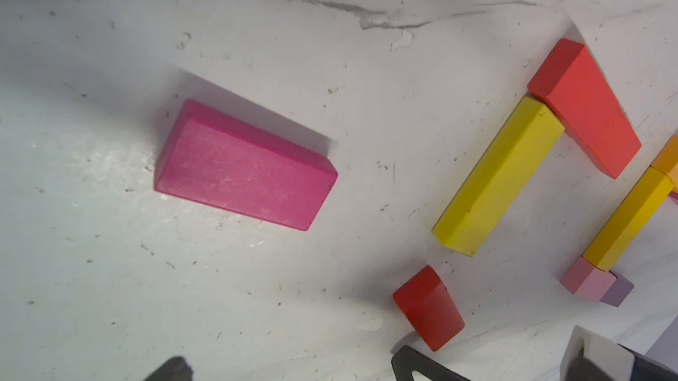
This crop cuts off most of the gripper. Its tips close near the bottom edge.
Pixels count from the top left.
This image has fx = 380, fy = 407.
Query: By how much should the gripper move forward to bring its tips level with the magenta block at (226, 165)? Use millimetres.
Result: Approximately 54 mm
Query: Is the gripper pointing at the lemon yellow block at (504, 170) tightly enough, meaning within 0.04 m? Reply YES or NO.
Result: NO
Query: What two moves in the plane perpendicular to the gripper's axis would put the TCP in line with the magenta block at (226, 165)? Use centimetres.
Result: Left by 5.4 cm, then up by 2.9 cm
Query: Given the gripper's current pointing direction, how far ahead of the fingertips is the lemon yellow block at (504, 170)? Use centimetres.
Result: Approximately 11.8 cm
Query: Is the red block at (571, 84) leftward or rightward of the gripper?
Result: Right
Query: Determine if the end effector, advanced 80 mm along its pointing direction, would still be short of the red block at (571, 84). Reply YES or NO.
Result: YES
